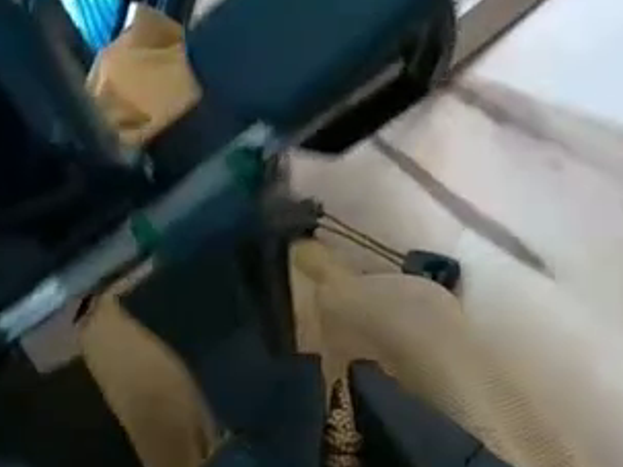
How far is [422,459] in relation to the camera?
68 millimetres

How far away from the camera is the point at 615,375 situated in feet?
0.612

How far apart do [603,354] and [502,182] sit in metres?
0.071

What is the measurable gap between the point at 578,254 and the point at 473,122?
0.071m

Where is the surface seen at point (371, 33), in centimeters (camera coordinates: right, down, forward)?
(1.0, -3.4, 11.8)

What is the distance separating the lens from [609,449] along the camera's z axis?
184 mm

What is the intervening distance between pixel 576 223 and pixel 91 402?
0.491 feet

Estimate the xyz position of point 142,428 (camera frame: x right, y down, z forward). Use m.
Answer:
(-0.041, 0.047, 0.156)

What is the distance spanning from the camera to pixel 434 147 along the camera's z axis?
0.889 ft

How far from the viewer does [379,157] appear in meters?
0.301

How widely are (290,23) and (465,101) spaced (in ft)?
0.497

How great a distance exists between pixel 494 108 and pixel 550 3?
0.125ft

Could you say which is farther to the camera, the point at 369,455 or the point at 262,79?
the point at 262,79

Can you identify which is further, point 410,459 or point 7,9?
point 7,9

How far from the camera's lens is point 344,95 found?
0.123 m

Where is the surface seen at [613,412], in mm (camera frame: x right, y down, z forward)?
(83, 50, 185)

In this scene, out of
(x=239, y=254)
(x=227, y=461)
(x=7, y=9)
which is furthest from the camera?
(x=239, y=254)

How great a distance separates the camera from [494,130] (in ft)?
0.804

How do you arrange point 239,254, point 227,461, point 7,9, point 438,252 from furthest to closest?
1. point 438,252
2. point 239,254
3. point 7,9
4. point 227,461

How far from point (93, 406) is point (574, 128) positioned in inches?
6.50

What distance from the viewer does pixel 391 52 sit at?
120 mm

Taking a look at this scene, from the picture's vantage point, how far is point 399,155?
11.35 inches

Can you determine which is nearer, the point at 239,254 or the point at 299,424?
the point at 299,424
